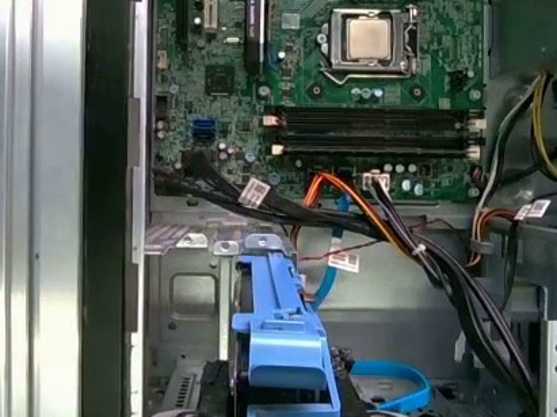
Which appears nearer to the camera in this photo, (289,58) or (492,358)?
(492,358)

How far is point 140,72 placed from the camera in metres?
0.240

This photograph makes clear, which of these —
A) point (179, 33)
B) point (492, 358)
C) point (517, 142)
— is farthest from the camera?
point (517, 142)

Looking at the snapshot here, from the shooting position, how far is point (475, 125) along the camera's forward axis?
0.387 metres

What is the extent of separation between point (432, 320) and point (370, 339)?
0.051 metres

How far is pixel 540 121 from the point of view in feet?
1.258

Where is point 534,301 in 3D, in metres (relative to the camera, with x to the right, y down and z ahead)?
(0.193, 0.070, 0.423)

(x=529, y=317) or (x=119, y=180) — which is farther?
(x=529, y=317)

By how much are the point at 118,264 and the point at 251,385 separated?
0.127 metres

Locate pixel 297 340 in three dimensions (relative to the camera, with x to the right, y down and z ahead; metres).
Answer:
(0.004, 0.032, 0.132)

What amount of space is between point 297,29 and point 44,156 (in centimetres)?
21.6

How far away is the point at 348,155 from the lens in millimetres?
392

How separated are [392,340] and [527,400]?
0.449 feet

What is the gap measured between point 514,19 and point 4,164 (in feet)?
1.275

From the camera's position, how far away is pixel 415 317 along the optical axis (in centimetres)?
43.0

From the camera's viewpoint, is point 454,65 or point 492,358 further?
point 454,65

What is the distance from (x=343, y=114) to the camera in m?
0.391

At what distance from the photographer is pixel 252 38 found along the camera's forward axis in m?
0.321

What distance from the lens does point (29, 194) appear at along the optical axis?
1.322 ft

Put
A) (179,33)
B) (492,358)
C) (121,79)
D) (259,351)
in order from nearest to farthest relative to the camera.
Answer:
(259,351), (121,79), (492,358), (179,33)

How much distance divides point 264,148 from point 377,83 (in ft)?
0.315

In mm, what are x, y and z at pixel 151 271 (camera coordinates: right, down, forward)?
(-97, 48, 408)

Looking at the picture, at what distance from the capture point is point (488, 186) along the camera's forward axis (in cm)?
39.8
